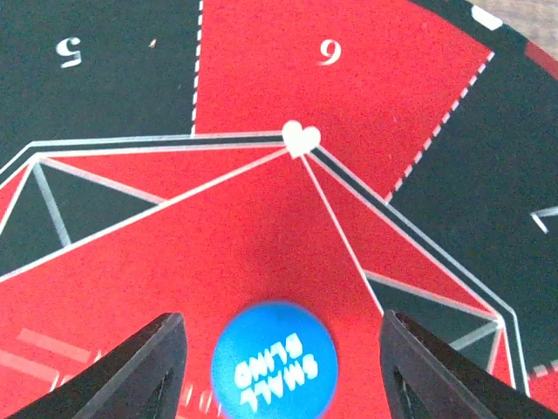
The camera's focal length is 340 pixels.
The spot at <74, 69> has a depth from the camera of 0.149 m.
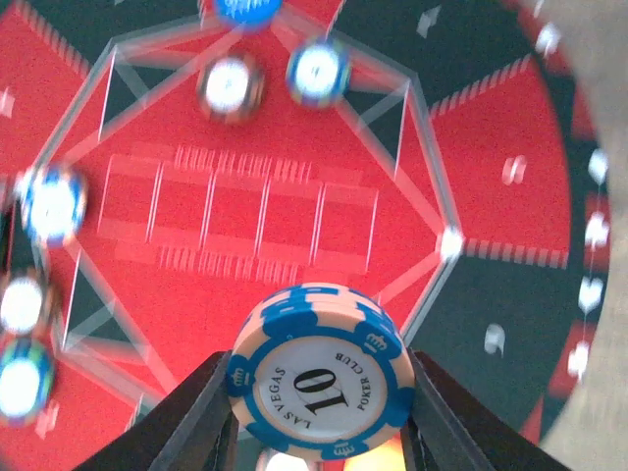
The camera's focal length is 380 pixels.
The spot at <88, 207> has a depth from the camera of 0.259 m.
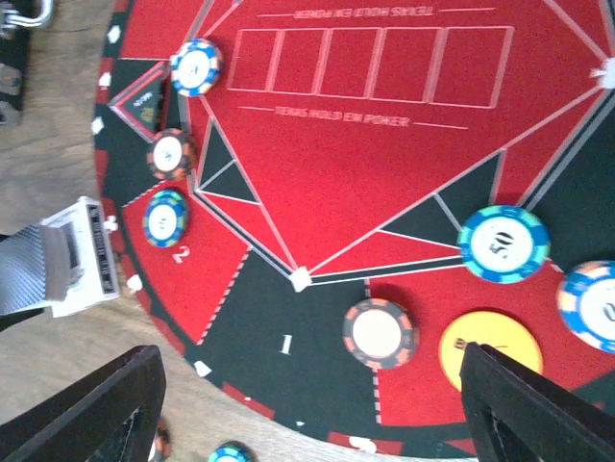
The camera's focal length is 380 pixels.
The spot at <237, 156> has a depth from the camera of 0.277 m.
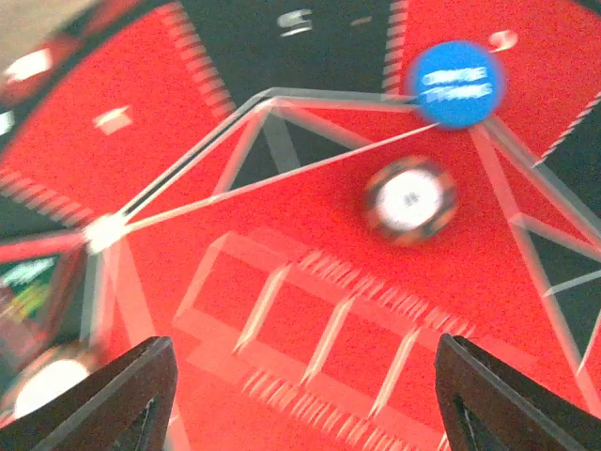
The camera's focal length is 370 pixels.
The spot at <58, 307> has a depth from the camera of 0.187 m.
